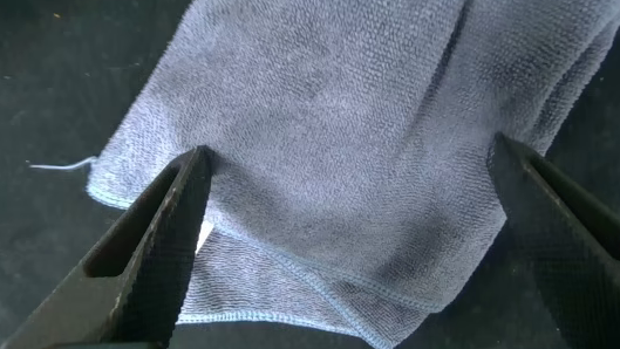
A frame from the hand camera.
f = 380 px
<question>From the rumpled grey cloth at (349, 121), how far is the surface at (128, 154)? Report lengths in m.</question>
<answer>0.072 meters</answer>
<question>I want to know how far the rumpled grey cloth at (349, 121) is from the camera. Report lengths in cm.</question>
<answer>11.0 centimeters</answer>
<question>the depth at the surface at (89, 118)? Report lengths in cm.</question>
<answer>14.1 centimeters</answer>
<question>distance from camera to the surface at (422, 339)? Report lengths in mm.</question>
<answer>167 millimeters</answer>
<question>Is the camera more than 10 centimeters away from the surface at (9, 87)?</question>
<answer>yes</answer>
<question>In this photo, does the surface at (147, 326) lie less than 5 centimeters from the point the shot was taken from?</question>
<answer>no</answer>
